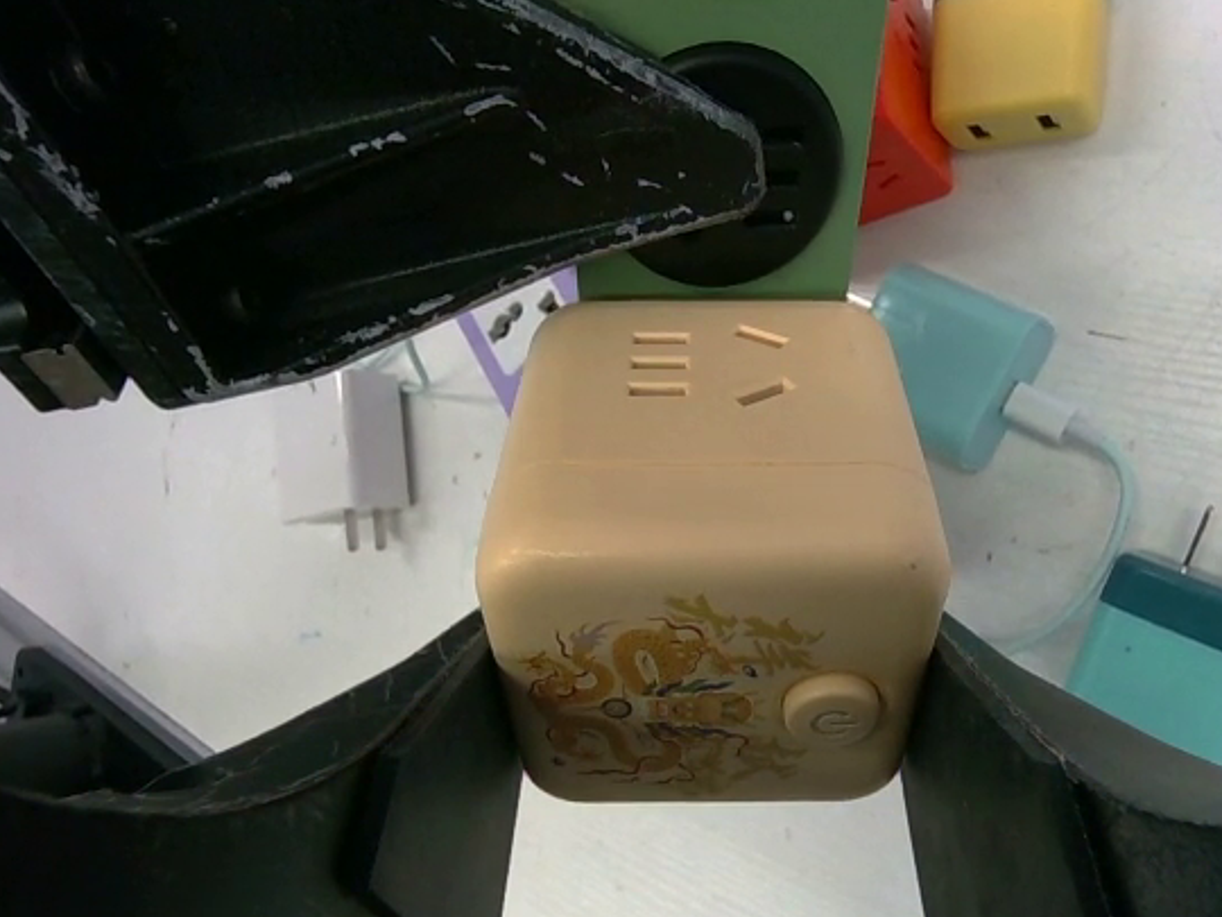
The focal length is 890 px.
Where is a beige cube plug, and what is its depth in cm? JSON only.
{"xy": [716, 562], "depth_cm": 10.0}
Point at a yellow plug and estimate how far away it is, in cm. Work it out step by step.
Position in the image: (1017, 62)
Edge pixels: (935, 49), (1105, 49)
Span in pixels = 1105 - 935 = 170 px
Real span ~ 4.1 cm
Distance = focal length * real span / span in pixels = 890 * 4.1 / 170 = 21.5 cm
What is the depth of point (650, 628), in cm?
10.5
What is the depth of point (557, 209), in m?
0.120
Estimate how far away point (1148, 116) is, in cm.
22.7
